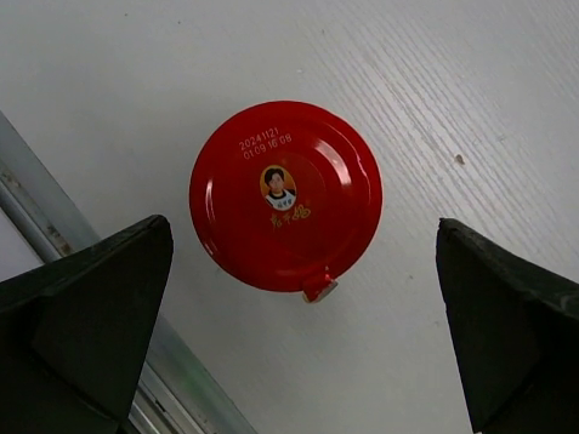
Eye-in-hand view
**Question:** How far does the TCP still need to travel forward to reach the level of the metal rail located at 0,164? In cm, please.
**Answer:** 10.9 cm

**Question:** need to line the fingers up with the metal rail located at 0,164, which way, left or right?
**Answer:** Left

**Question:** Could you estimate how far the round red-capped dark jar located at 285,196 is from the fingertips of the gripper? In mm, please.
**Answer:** 15 mm

